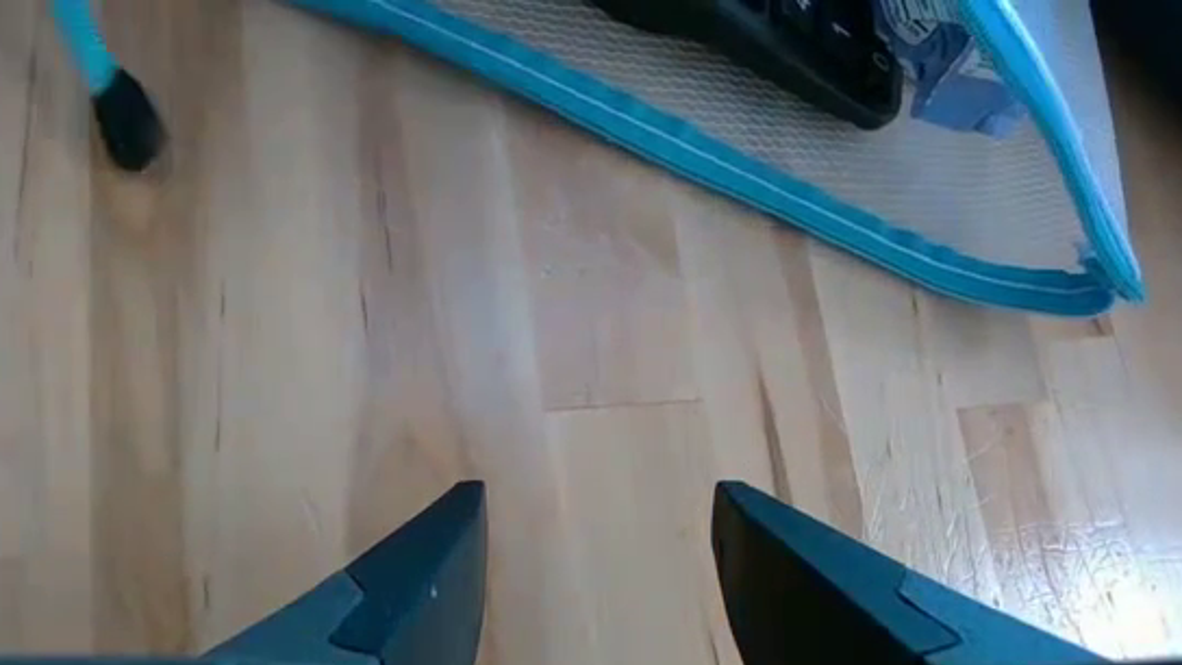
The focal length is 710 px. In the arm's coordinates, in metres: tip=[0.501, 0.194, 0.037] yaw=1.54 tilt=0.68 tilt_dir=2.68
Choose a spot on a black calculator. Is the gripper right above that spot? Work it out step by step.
Black calculator: at (805, 42)
Where the gripper would land: (523, 530)
Gap right in the image ≈ 0.074 m
Gap up in the image ≈ 0.130 m
Image right, in the arm's axes = (cos(yaw), sin(yaw)) = (cos(1.54), sin(1.54)) = (0.031, 1.000)
Image up, in the arm's axes = (-sin(yaw), cos(yaw)) = (-1.000, 0.031)
Move = gap right · image right + gap up · image up = 0.074 · (0.031, 1.000) + 0.130 · (-1.000, 0.031) = (-0.128, 0.078) m
New position = tip + move = (0.501, 0.194) + (-0.128, 0.078) = (0.373, 0.272) m
Length of the move = √((-0.128)² + 0.078²) = 0.150 m
Lined up (within 0.02 m)? 0.150 ≥ 0.02, so no
